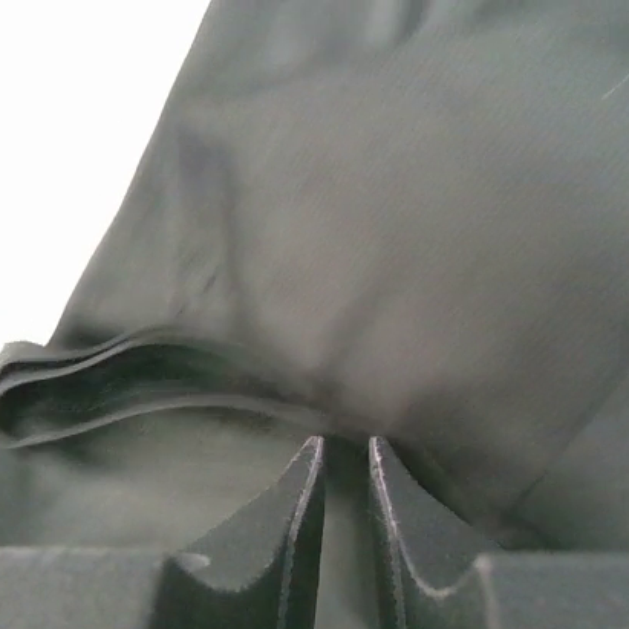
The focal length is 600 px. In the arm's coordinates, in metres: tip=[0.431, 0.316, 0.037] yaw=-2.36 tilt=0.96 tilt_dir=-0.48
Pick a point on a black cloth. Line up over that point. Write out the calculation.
Black cloth: at (511, 237)
Spot straight below the gripper: (356, 448)
Gap right in the image ≈ 0.042 m
Gap up in the image ≈ 0.049 m
Image right, in the arm's axes = (cos(yaw), sin(yaw)) = (cos(-2.36), sin(-2.36)) = (-0.710, -0.704)
Image up, in the arm's axes = (-sin(yaw), cos(yaw)) = (0.704, -0.710)
Move = gap right × image right + gap up × image up = 0.042 × (-0.710, -0.704) + 0.049 × (0.704, -0.710) = (0.005, -0.064) m
Goal = tip + move = (0.431, 0.316) + (0.005, -0.064) = (0.436, 0.252) m
Distance to move = √(0.005² + (-0.064)²) = 0.064 m
Lined up before the move (within 0.02 m)? 0.064 ≥ 0.02, so no
